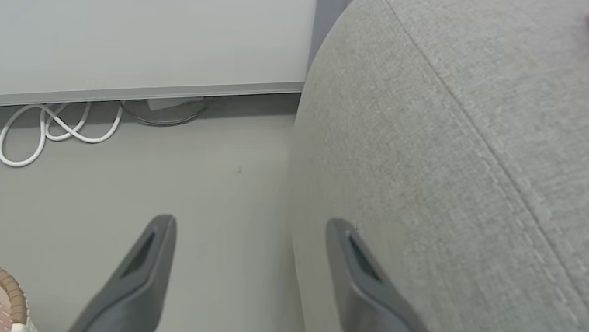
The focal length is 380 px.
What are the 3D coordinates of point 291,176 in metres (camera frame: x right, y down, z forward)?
(-0.004, 0.011, 0.378)

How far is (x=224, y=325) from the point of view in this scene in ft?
1.375

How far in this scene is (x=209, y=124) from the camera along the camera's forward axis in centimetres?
67.6

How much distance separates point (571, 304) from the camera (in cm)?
11.0

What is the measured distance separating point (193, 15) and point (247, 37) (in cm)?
8.3

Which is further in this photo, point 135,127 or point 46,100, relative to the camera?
point 135,127

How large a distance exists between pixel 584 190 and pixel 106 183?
568mm

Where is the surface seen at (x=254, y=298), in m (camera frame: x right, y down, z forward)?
(-0.050, 0.162, 0.449)

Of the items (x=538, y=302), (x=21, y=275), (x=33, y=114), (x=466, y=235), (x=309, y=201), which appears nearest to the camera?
(x=538, y=302)

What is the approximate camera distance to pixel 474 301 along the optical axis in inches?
5.07

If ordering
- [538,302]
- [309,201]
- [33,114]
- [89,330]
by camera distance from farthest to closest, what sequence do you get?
[33,114]
[309,201]
[538,302]
[89,330]

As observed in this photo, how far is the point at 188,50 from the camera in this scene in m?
0.574

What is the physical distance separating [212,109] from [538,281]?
650 millimetres

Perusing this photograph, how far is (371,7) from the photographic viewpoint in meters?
0.273

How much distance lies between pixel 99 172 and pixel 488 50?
1.790 feet

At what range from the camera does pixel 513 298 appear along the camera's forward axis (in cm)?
12.0

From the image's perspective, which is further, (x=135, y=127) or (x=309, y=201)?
(x=135, y=127)

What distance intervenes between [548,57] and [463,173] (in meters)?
0.070

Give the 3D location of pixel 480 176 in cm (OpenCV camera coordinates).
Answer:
(6.9, 0.4, 14.9)

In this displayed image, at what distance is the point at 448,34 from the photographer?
0.210 metres

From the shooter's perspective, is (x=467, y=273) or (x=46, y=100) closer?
(x=467, y=273)

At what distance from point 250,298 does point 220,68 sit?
35.8 cm

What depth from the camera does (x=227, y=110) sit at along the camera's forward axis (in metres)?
0.711
